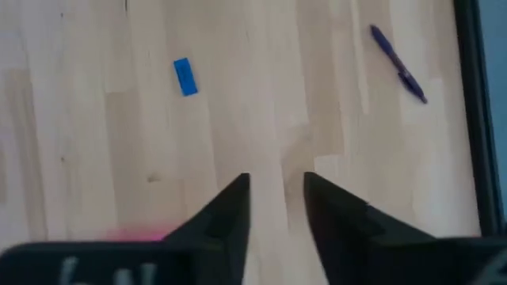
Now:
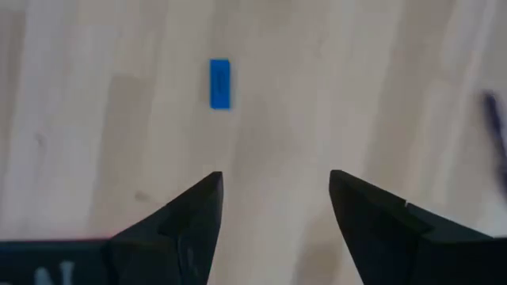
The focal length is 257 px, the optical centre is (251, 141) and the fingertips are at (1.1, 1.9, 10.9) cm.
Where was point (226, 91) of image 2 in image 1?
[191, 80]
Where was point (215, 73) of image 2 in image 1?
[179, 68]
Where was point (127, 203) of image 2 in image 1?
[143, 187]
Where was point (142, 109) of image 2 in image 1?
[133, 111]
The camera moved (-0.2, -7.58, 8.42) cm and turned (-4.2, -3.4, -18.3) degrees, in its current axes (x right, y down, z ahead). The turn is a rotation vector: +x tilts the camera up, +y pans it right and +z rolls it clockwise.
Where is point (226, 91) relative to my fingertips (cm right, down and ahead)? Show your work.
Match in image 1: (191, 80)
Lens distortion: small
Corrected for the turn = (191, 80) rotated by (4.2, 3.4, 18.3) degrees = (231, 47)
Disparity in y = 47 - 91 = -44 px
Pixels from centre = 47 - 141 = -94 px
Depth = (focal length * move down - pixels from centre * move ahead) / disparity = (257 * (-7.58) - (-94) * 8.42) / (-44) = (-1948.06 - (-791.48)) / (-44) = -1156.58 / (-44) = 26.3 cm
Right of the camera = (x - centre x) * depth / focal length = (226 - 251) * 26.3 / 257 = -2.6 cm
Down from the camera = (y - centre y) * depth / focal length = (91 - 141) * 26.3 / 257 = -5.1 cm
Offset = (right, down, depth) - fingertips = (-2.6, -5.1, 26.3) - (1.1, 1.9, 10.9) = (-3.7, -7.0, 15.4) cm
Between the fingers? no
